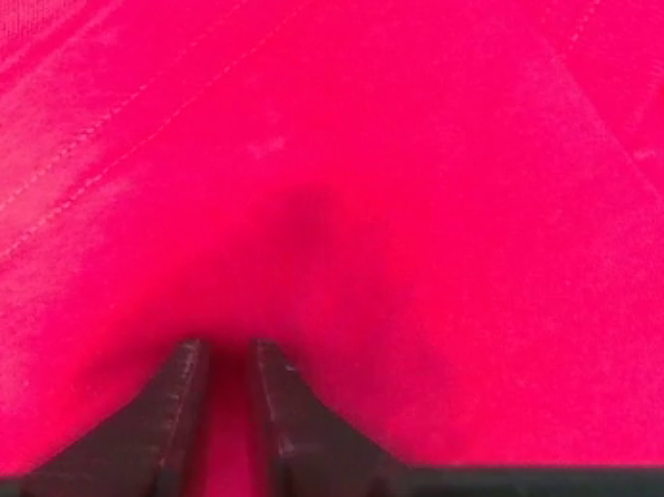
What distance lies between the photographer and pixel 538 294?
15.4cm

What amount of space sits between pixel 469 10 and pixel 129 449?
102 mm

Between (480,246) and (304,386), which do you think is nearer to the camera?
(304,386)

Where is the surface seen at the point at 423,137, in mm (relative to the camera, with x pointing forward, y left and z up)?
(146, -17, 21)

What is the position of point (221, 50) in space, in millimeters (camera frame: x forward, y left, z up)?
(136, 20, 36)

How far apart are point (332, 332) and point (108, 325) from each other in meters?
0.043

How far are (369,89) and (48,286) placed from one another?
0.070 meters

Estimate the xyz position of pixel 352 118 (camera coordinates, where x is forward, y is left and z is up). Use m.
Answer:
(0.142, -0.003, 0.024)

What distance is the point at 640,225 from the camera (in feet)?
0.514

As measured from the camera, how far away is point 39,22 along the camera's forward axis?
0.422 feet

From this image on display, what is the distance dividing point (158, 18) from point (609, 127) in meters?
0.088

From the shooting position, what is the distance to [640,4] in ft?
0.497

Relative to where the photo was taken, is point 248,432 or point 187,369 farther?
point 248,432

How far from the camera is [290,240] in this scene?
0.471ft

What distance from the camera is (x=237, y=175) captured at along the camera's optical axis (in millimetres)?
139

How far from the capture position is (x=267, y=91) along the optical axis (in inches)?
5.46

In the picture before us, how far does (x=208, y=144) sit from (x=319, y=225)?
0.026 metres

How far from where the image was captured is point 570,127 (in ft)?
0.496

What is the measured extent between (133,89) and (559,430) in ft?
0.352

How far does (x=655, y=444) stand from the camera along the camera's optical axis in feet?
0.535
